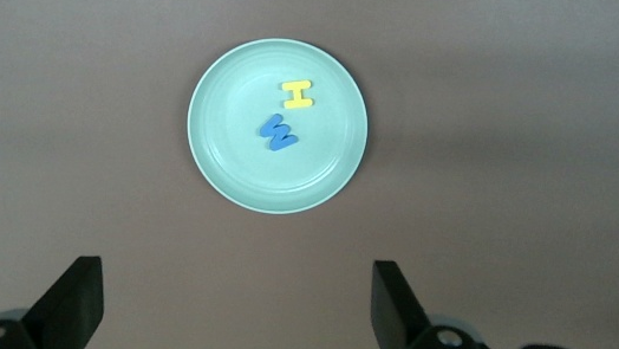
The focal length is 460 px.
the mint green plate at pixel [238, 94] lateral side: Left.
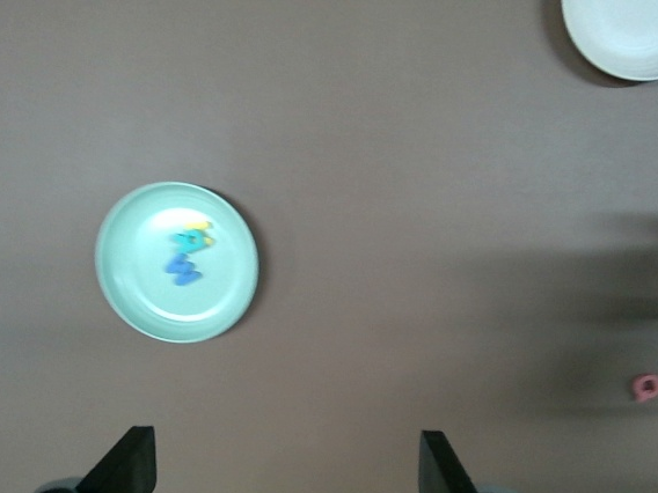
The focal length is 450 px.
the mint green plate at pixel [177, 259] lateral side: Left.
